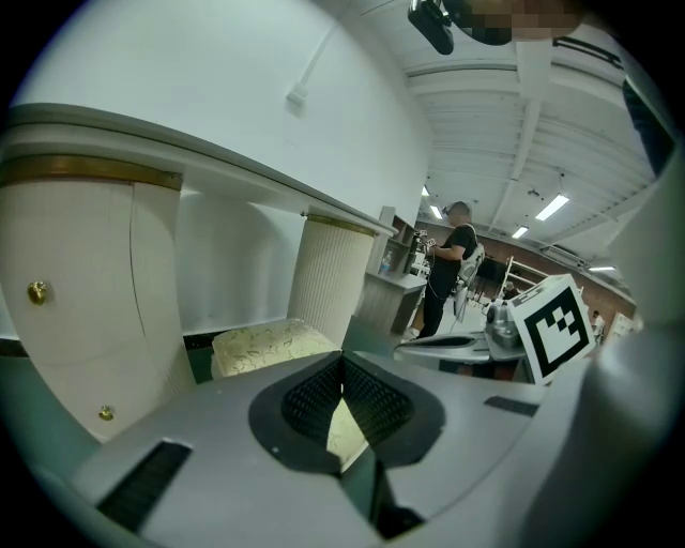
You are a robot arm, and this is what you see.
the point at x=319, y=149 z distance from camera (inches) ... 31
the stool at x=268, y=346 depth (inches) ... 12
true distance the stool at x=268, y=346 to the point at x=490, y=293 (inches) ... 276
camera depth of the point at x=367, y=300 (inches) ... 62
